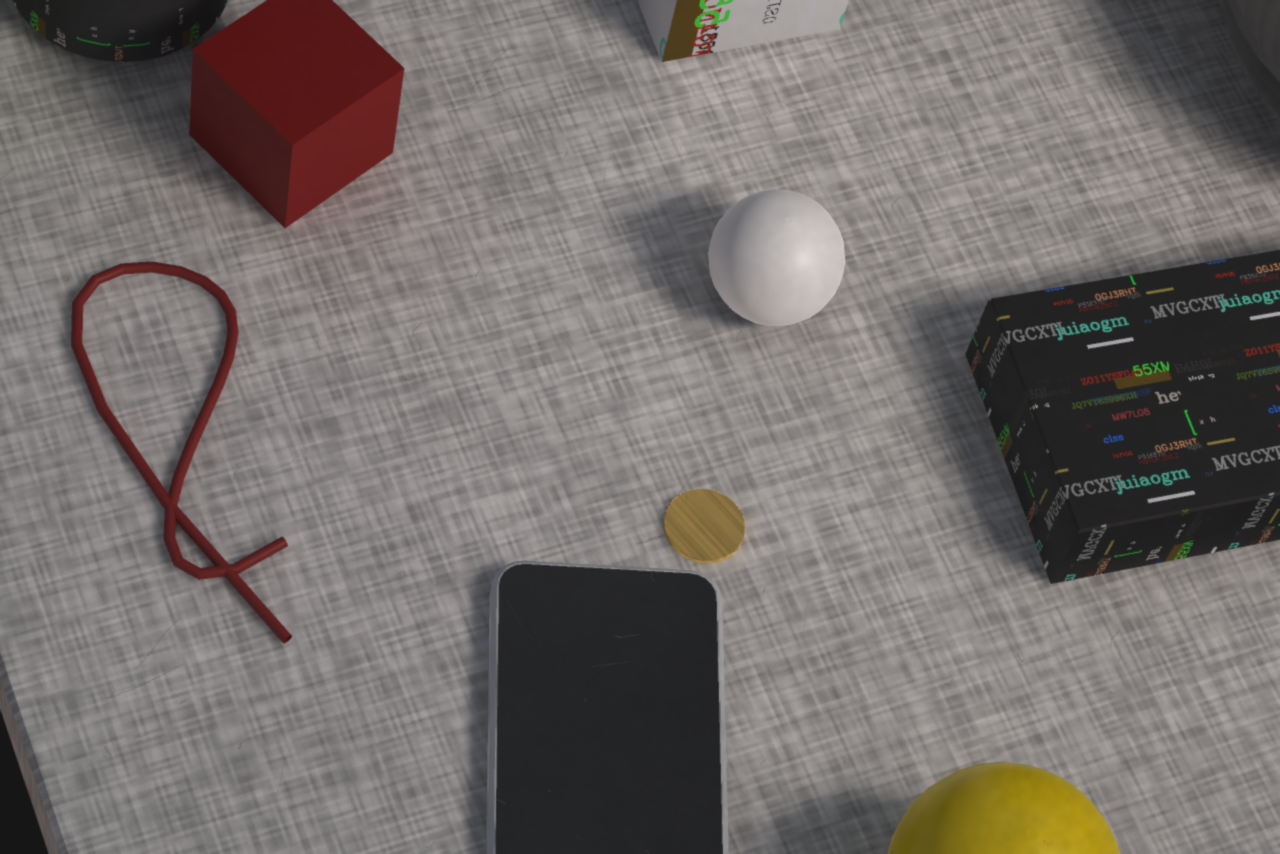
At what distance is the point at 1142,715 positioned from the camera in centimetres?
101.4

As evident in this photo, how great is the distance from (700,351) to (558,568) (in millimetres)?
96

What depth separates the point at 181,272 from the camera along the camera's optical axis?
1041 millimetres

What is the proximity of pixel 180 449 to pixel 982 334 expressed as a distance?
0.251 meters

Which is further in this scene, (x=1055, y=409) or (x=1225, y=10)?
(x=1225, y=10)

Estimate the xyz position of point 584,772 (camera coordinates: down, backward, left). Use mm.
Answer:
(100, -969, 16)

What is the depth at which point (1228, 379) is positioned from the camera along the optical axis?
103.8 centimetres

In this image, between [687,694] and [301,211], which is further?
[301,211]

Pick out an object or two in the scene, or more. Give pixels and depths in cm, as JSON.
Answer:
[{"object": "block", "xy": [294, 103], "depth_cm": 102.6}]

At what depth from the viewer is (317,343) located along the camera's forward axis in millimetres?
1039

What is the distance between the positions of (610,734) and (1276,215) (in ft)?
1.001

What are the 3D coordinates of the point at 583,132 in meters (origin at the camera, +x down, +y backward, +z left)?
(-0.096, -1.093, 0.018)

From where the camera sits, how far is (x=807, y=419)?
1050 millimetres

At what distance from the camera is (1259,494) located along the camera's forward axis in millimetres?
1018

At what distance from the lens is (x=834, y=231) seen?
1.043m

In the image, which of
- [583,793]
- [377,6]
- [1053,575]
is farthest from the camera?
[377,6]

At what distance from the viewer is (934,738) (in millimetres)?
1000

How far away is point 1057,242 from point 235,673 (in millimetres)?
310
